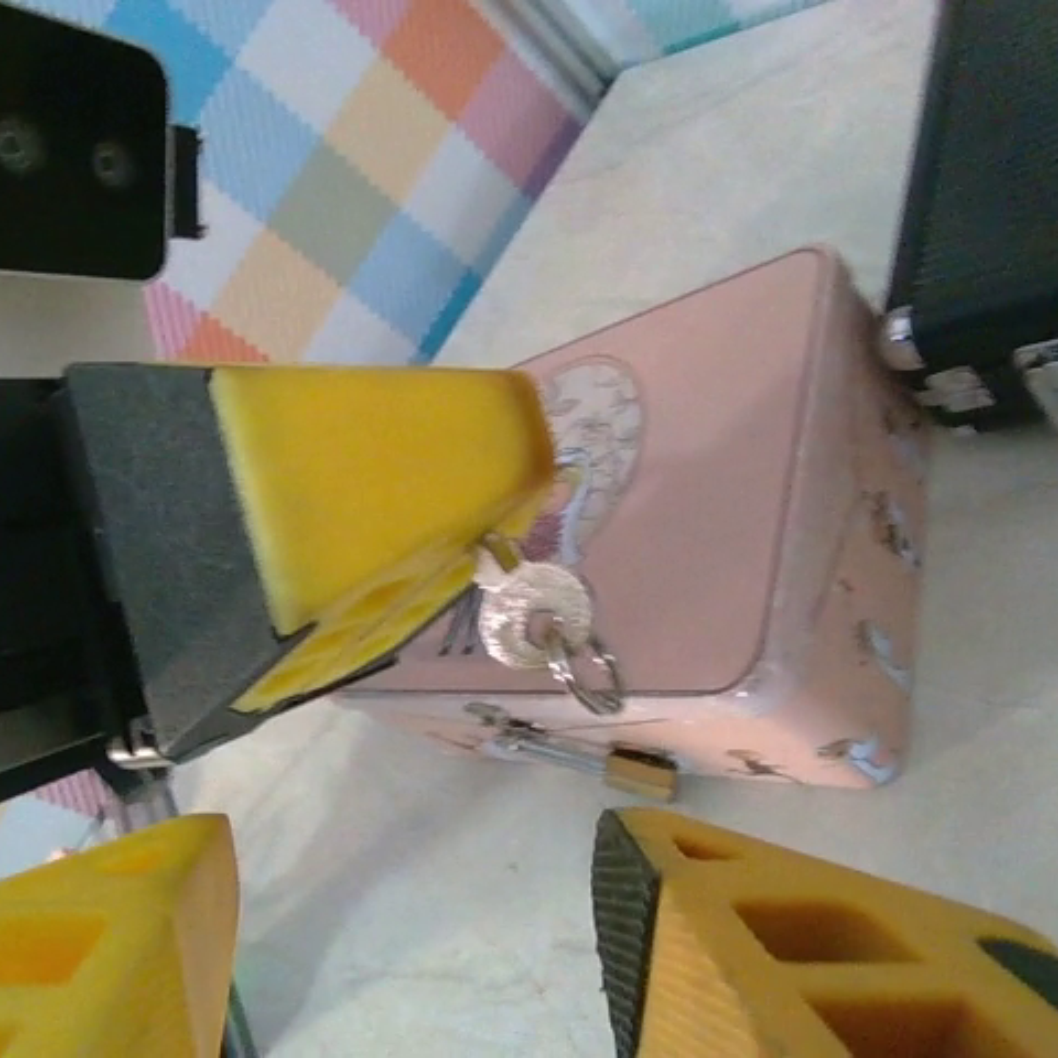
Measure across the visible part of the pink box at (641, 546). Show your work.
True span ≈ 17.9 cm
Endpoints: (622, 745), (665, 304)
Span in pixels = sqrt((665 - 622)^2 + (745 - 304)^2) = 443 px
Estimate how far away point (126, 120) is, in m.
0.155
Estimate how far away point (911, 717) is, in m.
0.290
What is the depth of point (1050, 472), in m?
0.295
